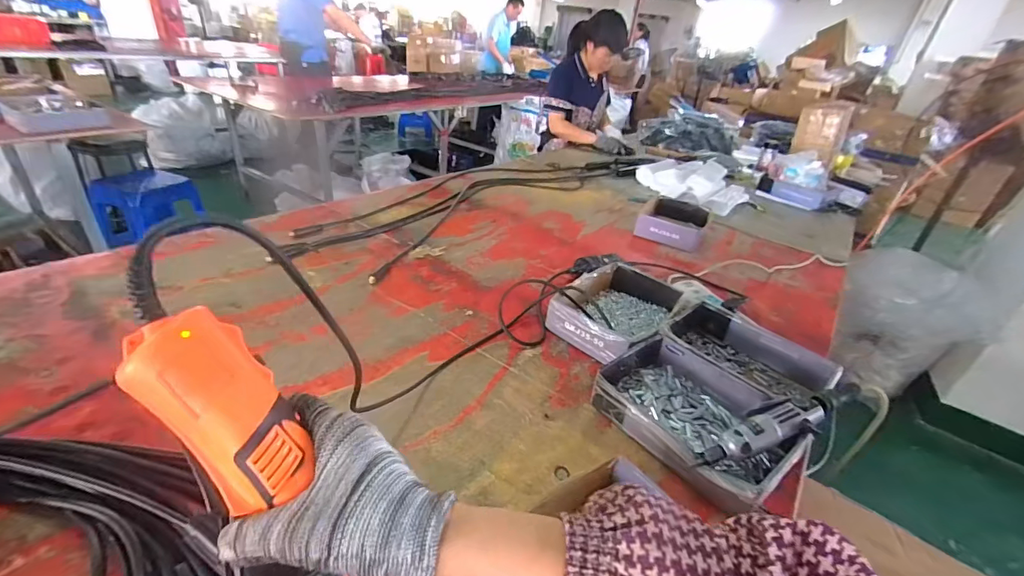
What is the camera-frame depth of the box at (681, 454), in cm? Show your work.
Edges: (599, 372), (797, 501)
Actual size across the line of sight ≈ 34.2 cm
Size in the image = √((797 - 599)² + (501 - 372)²) = 236 px
Focal length ≈ 430 px
Distance = focal length · actual size / size in the image = 430 · 34.2 / 236 = 62.3 cm
